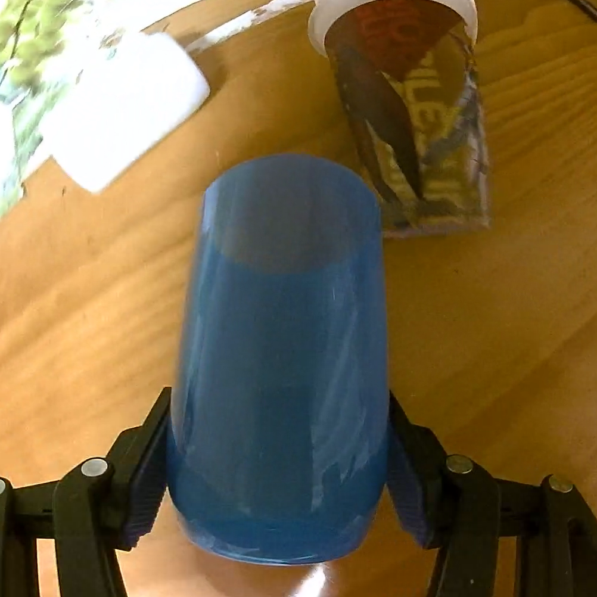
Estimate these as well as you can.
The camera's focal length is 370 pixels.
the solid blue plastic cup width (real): 5 cm
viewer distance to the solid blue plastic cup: 8 cm
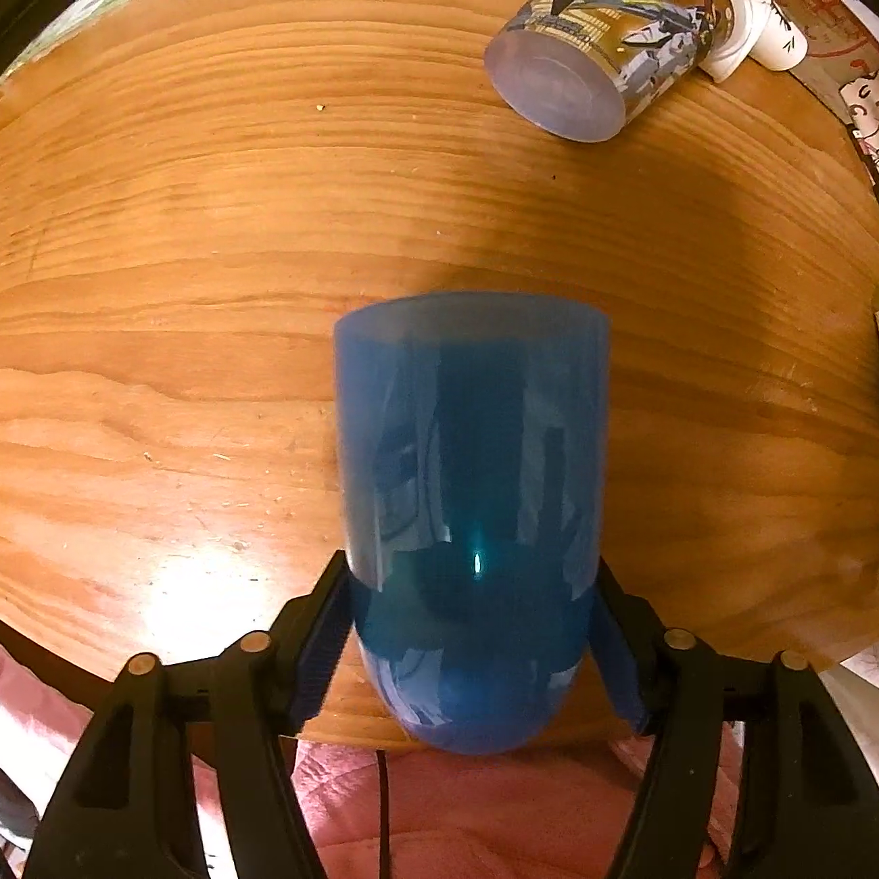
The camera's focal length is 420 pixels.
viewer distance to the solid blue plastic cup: 7 cm
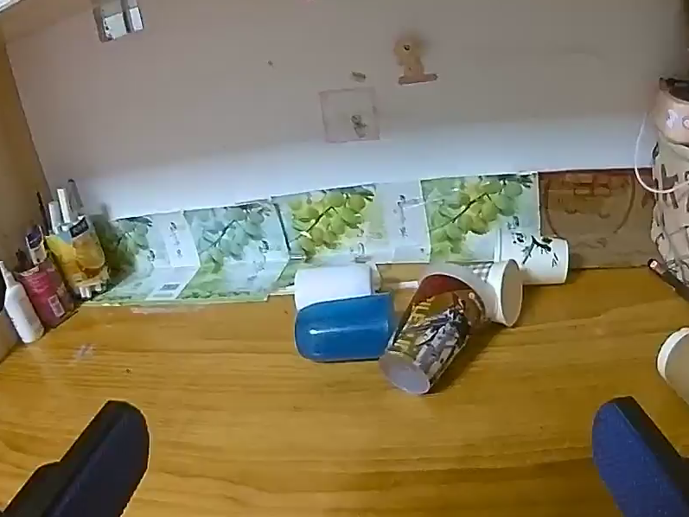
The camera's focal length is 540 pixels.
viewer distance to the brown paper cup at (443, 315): 50 cm
